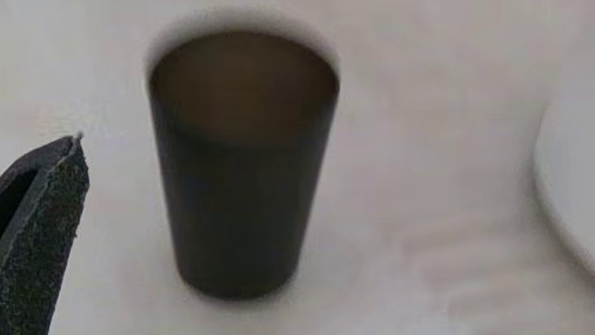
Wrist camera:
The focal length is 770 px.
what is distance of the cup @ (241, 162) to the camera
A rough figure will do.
29 centimetres
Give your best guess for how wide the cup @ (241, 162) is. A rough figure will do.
7 centimetres
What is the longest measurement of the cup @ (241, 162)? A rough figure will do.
12 centimetres
